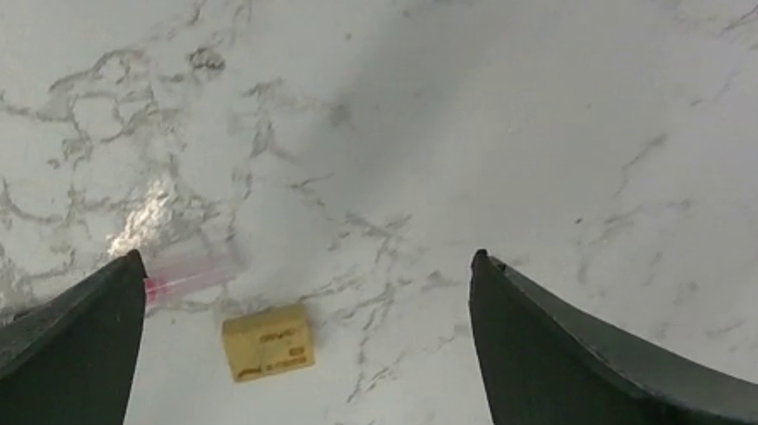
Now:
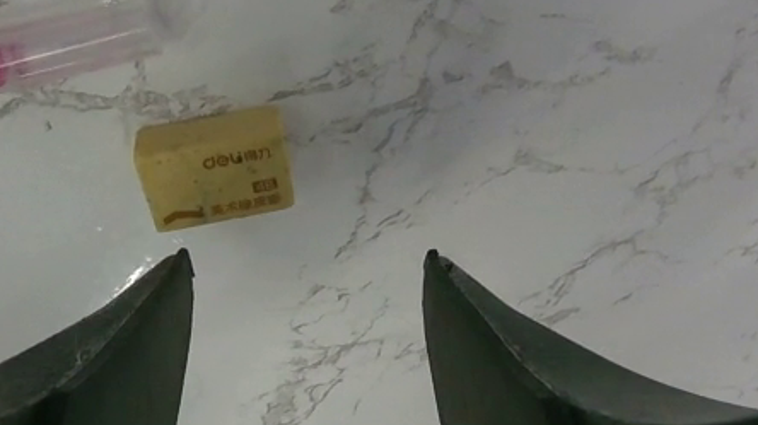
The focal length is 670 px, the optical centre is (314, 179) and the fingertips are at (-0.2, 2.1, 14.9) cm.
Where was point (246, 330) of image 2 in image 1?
out of view
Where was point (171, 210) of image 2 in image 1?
[242, 369]
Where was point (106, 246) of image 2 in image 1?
[206, 392]
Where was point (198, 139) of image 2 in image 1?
[257, 325]
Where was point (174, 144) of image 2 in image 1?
[244, 328]
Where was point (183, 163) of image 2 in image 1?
[248, 339]
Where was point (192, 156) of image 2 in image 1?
[253, 335]
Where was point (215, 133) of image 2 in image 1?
[266, 321]
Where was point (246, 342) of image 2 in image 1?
out of view
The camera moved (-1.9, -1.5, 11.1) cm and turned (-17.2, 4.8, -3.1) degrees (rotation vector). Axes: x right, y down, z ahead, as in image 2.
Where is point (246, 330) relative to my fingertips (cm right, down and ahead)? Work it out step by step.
Same point in image 1: out of view, so can't triangulate
Estimated depth ≈ 19.5 cm
Right of the camera = (x − centre x) × depth ÷ focal length = (246 − 314) × 19.5 ÷ 670 = -2.0 cm
Down from the camera = (y − centre y) × depth ÷ focal length = (330 − 179) × 19.5 ÷ 670 = 4.4 cm
Offset = (right, down, depth) − fingertips = (-2.0, 4.4, 19.5) − (-0.2, 2.1, 14.9) = (-1.8, 2.3, 4.6) cm
If I closed now, would that point be between the fingertips? no
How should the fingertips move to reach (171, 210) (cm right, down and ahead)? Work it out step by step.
Same point in image 1: (242, 369)
Lens distortion: small
Without the rotation = (242, 369) rotated by (17.2, -4.8, 3.1) degrees = (183, 159)
Shift in y = 159 − 210 = -51 px
Pixels from centre = 159 − 179 = -20 px
Depth = (focal length × move down − pixels from centre × move ahead) ÷ shift = (670 × (-1.5) − (-20) × 11.1) ÷ (-51) = (-1005 − (-222)) ÷ (-51) = -783 ÷ (-51) = 15.4 cm
Right of the camera = (x − centre x) × depth ÷ focal length = (171 − 314) × 15.4 ÷ 670 = -3.3 cm
Down from the camera = (y − centre y) × depth ÷ focal length = (210 − 179) × 15.4 ÷ 670 = 0.7 cm
Offset = (right, down, depth) − fingertips = (-3.3, 0.7, 15.4) − (-0.2, 2.1, 14.9) = (-3.1, -1.4, 0.5) cm
If I closed now, would that point be between the fingertips? maybe
